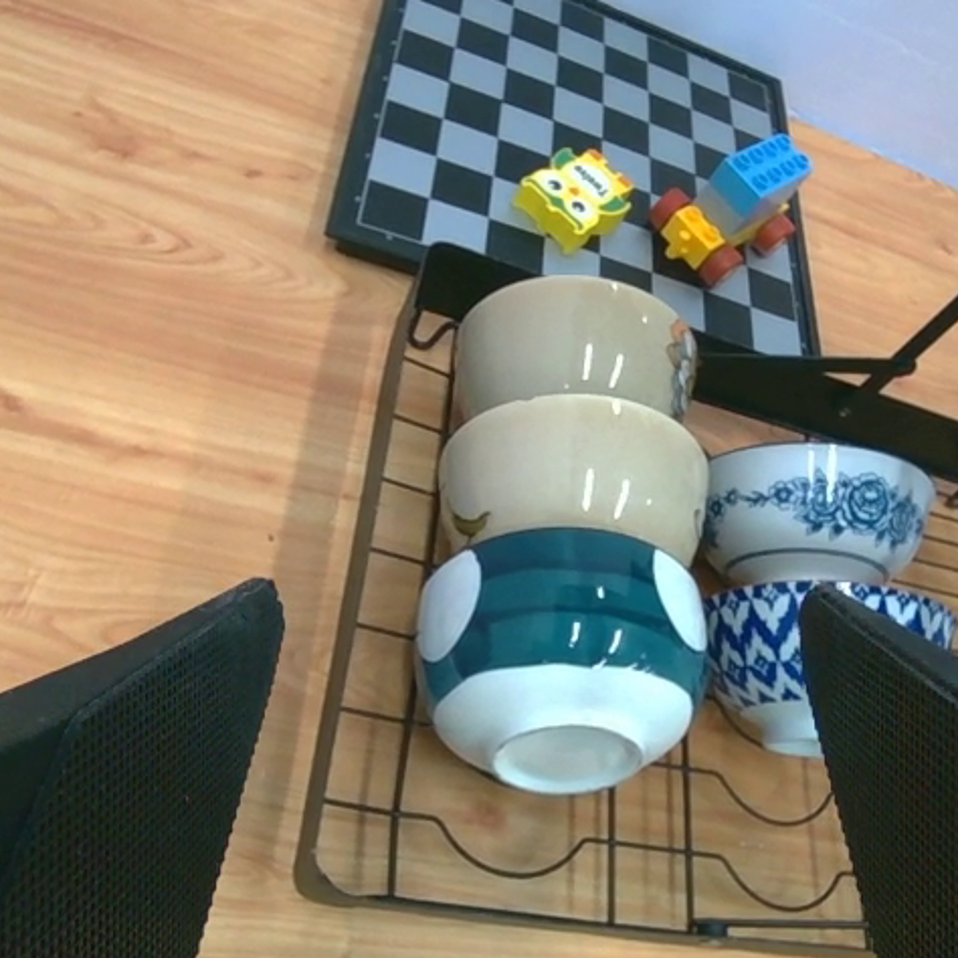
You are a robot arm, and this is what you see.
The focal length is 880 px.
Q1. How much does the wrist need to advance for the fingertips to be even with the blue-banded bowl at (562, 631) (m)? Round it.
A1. ~0.07 m

